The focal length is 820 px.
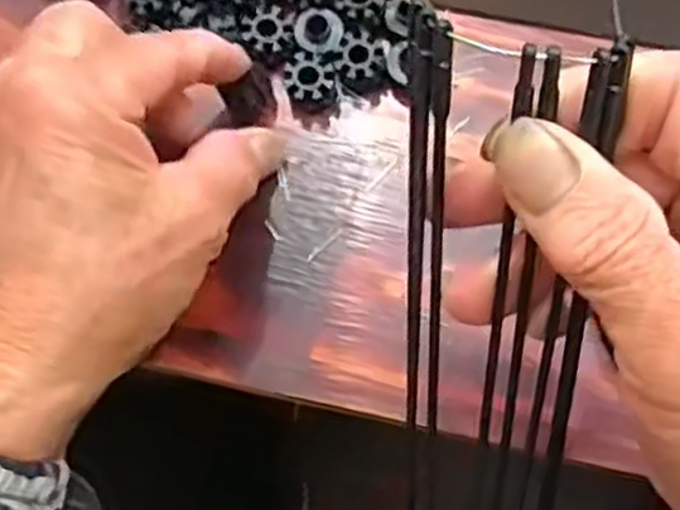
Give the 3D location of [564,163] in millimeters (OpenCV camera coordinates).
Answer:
(46, -19, 168)

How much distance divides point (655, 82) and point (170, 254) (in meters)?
0.152

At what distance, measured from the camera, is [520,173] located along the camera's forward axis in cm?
17.0

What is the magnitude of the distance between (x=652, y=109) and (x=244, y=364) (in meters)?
0.179

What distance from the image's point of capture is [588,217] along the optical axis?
0.164m

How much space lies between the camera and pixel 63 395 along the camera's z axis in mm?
253

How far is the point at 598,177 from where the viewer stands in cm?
16.8

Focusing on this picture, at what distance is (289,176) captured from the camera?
323mm

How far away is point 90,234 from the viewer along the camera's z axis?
248mm

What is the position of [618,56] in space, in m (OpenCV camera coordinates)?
(0.056, -0.039, 0.163)

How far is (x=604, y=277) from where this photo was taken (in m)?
0.160

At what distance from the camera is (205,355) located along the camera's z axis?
0.302 metres

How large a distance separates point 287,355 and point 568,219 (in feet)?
0.516

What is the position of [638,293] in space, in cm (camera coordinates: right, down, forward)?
(5.8, 0.7, 15.3)

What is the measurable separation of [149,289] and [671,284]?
0.161 m

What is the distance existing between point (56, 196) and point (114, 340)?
0.140 ft

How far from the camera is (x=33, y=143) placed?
250 mm
